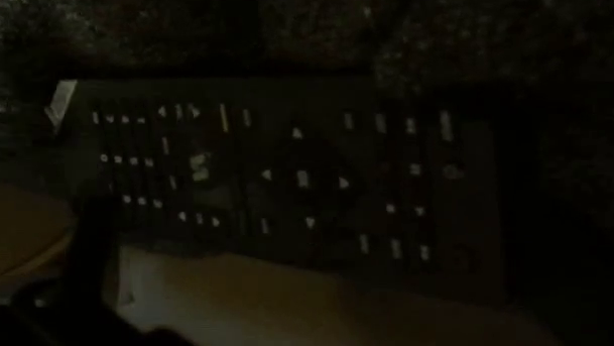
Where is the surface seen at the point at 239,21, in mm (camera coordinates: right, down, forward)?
(-17, -39, 186)

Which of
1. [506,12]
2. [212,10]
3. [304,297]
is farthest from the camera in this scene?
[304,297]

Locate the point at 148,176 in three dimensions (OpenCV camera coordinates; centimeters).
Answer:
(-4.8, 0.1, 22.1)

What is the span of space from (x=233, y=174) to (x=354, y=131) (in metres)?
0.040

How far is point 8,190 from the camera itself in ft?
1.167

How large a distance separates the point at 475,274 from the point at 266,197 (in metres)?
0.055

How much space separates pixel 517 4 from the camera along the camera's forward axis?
0.456 feet

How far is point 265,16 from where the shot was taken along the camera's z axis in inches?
7.20

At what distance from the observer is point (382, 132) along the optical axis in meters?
0.178

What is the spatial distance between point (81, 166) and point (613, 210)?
15.2cm

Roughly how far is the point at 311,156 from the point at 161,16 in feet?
0.172

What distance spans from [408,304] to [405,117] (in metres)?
0.076

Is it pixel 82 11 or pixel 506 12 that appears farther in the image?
pixel 82 11

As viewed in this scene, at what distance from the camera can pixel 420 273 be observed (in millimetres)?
189

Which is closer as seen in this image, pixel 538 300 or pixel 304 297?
pixel 538 300

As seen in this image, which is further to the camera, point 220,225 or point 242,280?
point 242,280

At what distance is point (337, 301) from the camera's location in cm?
24.8

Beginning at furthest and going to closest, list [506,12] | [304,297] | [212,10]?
1. [304,297]
2. [212,10]
3. [506,12]

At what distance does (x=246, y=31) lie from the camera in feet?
0.621

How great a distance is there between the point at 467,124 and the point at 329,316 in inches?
4.06

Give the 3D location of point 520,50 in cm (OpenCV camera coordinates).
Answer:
(3.8, -2.3, 14.3)

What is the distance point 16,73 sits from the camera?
0.226m

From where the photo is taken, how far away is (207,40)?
0.192m
